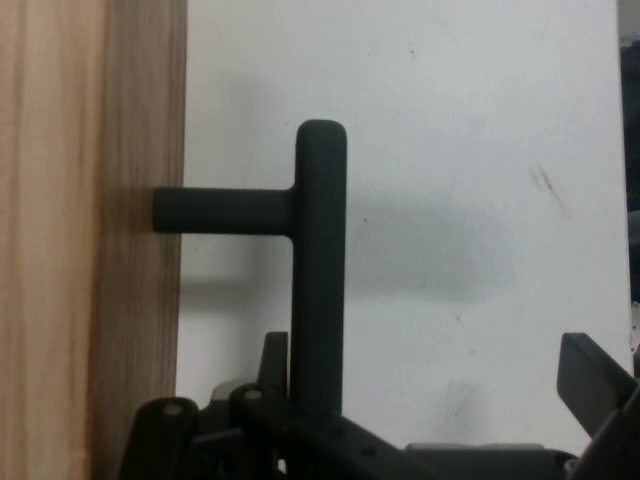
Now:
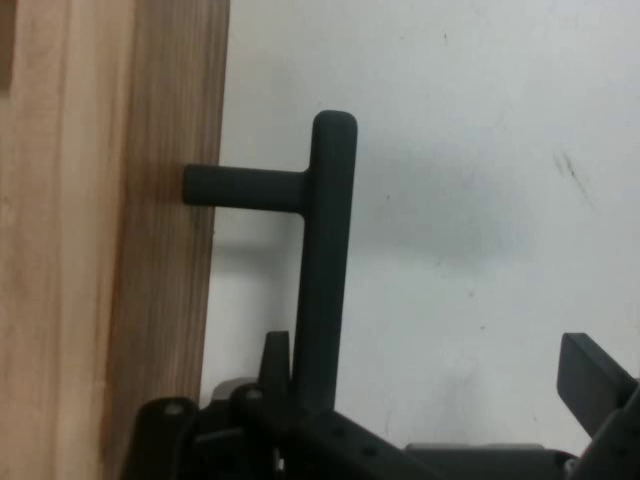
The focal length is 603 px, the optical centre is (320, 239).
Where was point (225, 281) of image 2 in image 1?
[194, 321]
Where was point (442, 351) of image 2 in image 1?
[433, 381]
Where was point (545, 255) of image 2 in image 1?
[530, 272]
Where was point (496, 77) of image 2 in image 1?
[467, 93]
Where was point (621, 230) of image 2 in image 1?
[603, 242]
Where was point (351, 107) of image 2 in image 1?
hidden
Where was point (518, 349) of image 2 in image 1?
[511, 373]
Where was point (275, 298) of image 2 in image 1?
[250, 336]
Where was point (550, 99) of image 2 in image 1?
[522, 114]
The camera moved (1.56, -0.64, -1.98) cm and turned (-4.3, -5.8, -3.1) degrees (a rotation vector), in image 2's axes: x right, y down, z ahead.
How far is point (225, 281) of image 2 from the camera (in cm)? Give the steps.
Match in image 1: (194, 321)
Lens distortion: small
Without the rotation = (194, 321) rotated by (4.3, 5.8, 3.1) degrees = (254, 269)
Parallax in x = 254 - 225 = 29 px
Pixels from centre = 254 - 320 = -66 px
Depth = (focal length * move right - pixels from centre * move ahead) / parallax = (603 * 1.56 - (-66) * (-1.98)) / 29 = (940.68 - 130.68) / 29 = 810 / 29 = 27.9 cm
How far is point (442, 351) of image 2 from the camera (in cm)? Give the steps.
Match in image 1: (433, 381)
Lens distortion: small
Without the rotation = (433, 381) rotated by (4.3, 5.8, 3.1) degrees = (489, 344)
Parallax in x = 489 - 442 = 47 px
Pixels from centre = 489 - 320 = 169 px
Depth = (focal length * move right - pixels from centre * move ahead) / parallax = (603 * 1.56 - 169 * (-1.98)) / 47 = (940.68 - (-334.62)) / 47 = 1275.3 / 47 = 27.1 cm
